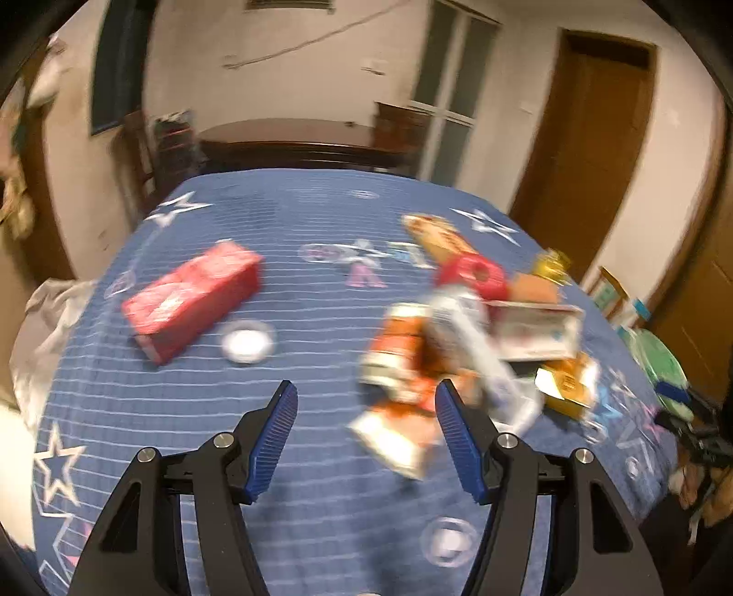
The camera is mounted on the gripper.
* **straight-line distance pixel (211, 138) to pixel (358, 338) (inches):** 45
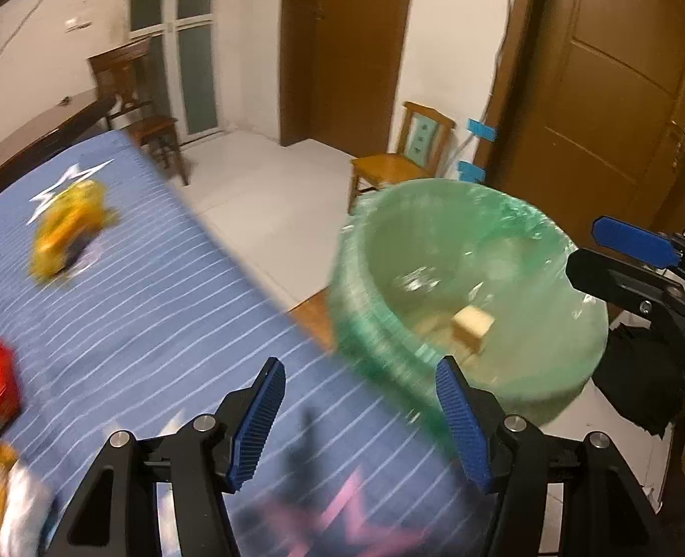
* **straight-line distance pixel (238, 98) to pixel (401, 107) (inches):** 58
